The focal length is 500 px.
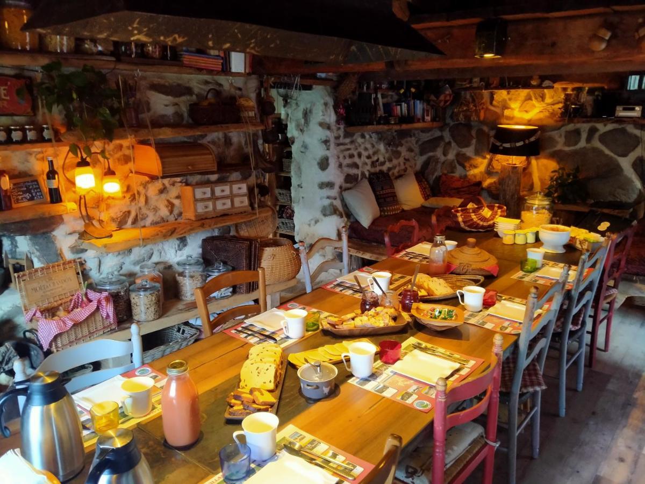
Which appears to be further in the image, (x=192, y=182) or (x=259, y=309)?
(x=192, y=182)

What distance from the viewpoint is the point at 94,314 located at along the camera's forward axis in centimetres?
290

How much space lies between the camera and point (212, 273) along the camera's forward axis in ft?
11.4

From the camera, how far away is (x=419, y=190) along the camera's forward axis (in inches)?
218

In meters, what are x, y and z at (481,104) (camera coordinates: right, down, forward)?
(1.73, -1.50, 5.48)

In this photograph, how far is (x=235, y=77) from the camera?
3.64 m

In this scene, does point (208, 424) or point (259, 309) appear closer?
point (208, 424)

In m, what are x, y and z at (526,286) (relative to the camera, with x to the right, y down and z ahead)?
(1.08, 0.23, 2.66)

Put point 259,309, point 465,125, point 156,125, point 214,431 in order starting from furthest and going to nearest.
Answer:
point 465,125
point 156,125
point 259,309
point 214,431

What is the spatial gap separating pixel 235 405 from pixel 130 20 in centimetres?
112

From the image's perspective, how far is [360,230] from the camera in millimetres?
4969

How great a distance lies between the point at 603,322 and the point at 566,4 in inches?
103

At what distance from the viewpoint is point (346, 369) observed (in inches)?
72.2

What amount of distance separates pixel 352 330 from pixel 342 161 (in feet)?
10.2

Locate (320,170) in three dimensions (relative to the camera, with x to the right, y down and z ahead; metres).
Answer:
(-0.02, -0.70, 4.93)

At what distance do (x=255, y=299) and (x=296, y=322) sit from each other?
1729mm

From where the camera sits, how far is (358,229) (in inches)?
196

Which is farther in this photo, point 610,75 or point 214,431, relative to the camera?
point 610,75

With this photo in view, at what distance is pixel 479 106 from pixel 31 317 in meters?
4.67

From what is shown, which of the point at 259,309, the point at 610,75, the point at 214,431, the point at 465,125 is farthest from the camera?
the point at 465,125

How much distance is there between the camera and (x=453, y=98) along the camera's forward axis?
222 inches

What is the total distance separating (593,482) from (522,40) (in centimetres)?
244

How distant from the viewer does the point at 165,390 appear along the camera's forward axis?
1.40m
